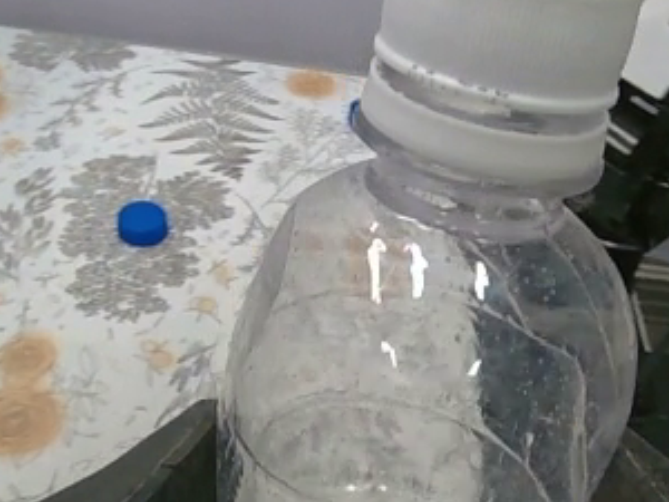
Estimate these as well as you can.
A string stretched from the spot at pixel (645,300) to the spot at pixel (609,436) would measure 462 millimetres.
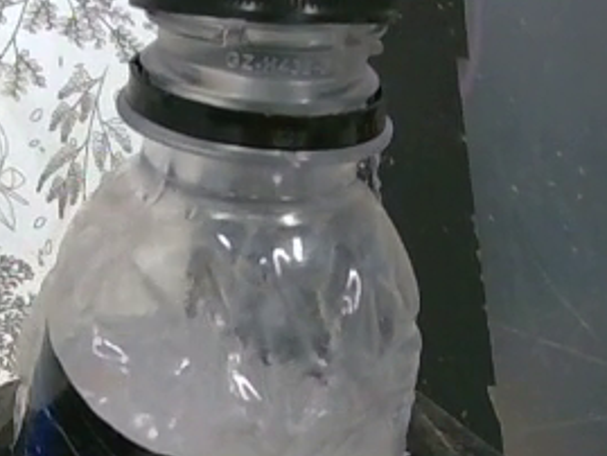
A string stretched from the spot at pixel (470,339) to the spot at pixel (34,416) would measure 313 millimetres.
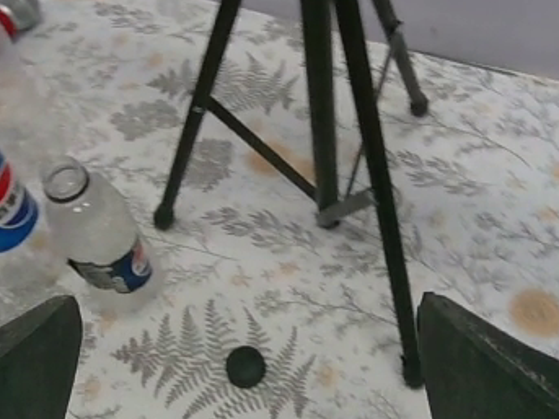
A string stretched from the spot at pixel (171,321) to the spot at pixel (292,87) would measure 270 millimetres.
